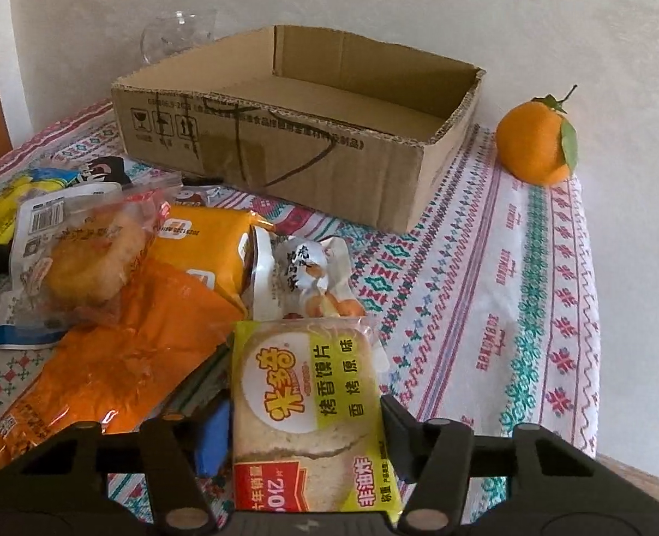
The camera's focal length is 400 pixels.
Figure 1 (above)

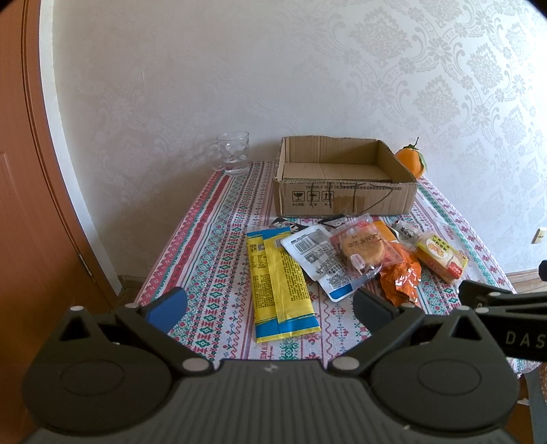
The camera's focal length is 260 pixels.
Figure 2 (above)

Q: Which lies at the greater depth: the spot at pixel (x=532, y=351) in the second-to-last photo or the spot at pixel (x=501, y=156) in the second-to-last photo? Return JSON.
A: {"answer": "spot at pixel (x=501, y=156) in the second-to-last photo"}
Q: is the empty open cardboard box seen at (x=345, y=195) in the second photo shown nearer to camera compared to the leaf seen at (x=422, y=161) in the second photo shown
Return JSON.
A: {"answer": true}
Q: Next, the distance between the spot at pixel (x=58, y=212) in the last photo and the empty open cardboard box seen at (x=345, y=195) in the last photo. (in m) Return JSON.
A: {"answer_m": 0.856}
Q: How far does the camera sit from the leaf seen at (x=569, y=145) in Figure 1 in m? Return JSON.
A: {"answer_m": 0.318}
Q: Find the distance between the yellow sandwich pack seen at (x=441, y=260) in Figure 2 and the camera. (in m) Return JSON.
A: {"answer_m": 0.294}
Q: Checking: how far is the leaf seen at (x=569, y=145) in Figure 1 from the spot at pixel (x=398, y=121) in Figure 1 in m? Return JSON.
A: {"answer_m": 0.172}
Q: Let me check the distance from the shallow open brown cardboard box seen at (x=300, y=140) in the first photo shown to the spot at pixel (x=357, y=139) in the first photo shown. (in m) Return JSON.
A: {"answer_m": 0.037}
